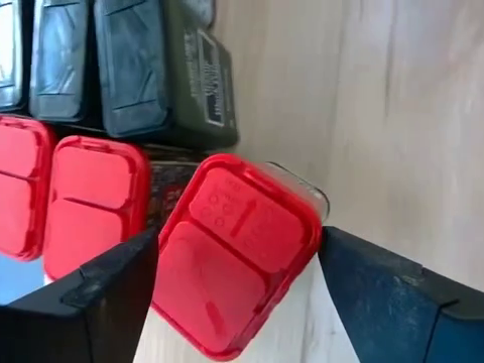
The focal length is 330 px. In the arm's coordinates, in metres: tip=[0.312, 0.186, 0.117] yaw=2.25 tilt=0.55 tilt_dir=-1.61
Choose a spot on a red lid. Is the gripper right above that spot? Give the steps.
Red lid: pixel (189, 216)
Where the gripper would land: (241, 241)
Gap right in the image ≈ -0.012 m
Gap up in the image ≈ 0.009 m
Image right, in the arm's axes = (cos(yaw), sin(yaw)) = (cos(2.25), sin(2.25)) = (-0.628, 0.778)
Image up, in the arm's axes = (-sin(yaw), cos(yaw)) = (-0.778, -0.628)
Move = gap right × image right + gap up × image up = -0.012 × (-0.628, 0.778) + 0.009 × (-0.778, -0.628) = (0.001, -0.015) m
Target = tip + move = (0.312, 0.186) + (0.001, -0.015) = (0.313, 0.171) m
Length of the move = √(0.001² + (-0.015)²) = 0.015 m
Lined up (within 0.02 m)? 0.015 < 0.02, so yes
